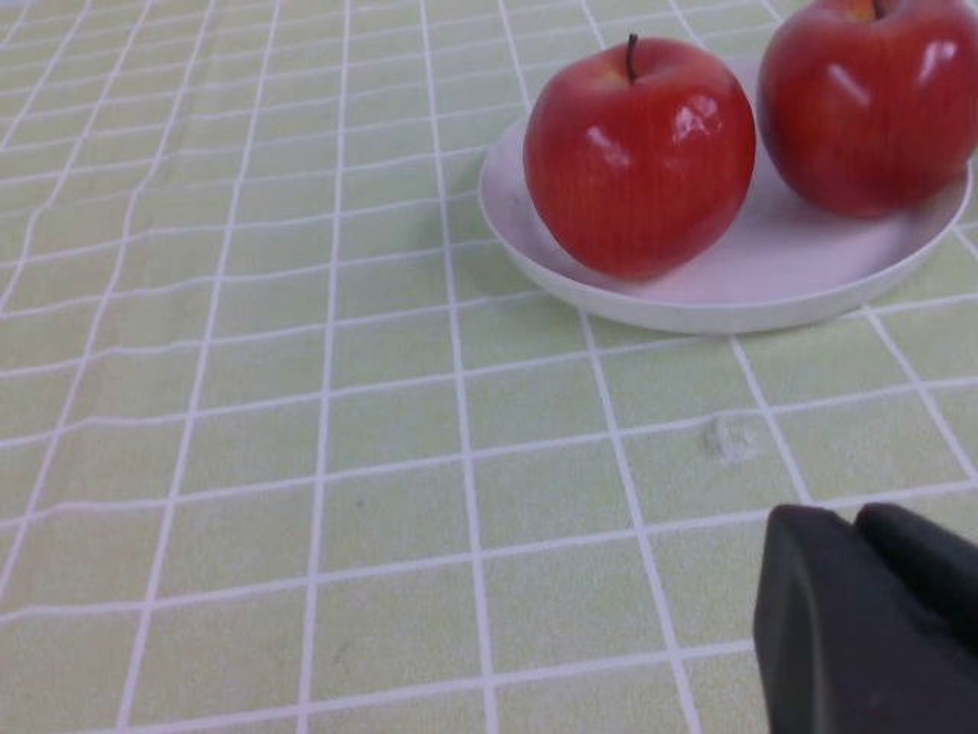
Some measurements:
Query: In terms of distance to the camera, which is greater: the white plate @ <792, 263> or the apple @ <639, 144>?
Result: the white plate
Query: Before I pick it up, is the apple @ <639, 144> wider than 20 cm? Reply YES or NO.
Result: NO
